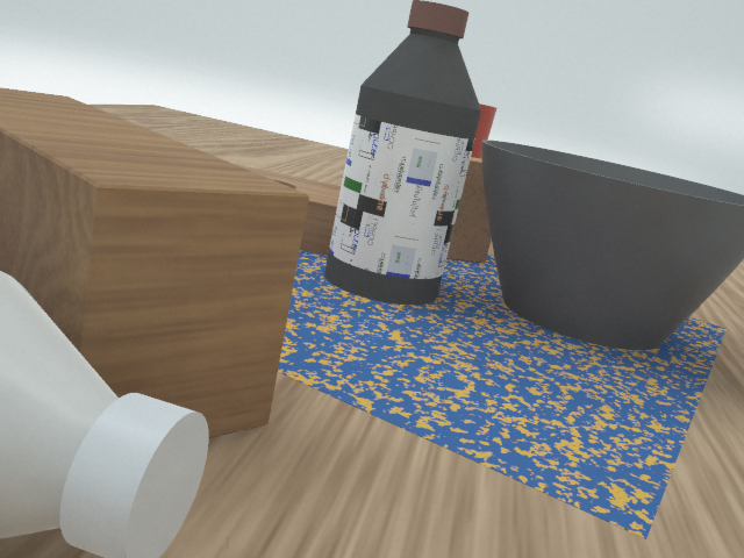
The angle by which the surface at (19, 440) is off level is 61 degrees.
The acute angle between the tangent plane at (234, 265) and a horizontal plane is 90 degrees.
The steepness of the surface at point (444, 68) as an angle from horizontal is 56 degrees.
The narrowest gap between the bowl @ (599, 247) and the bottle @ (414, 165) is 0.8 centimetres.
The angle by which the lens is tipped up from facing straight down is 75 degrees.
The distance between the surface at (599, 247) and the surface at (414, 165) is 9.9 centimetres.
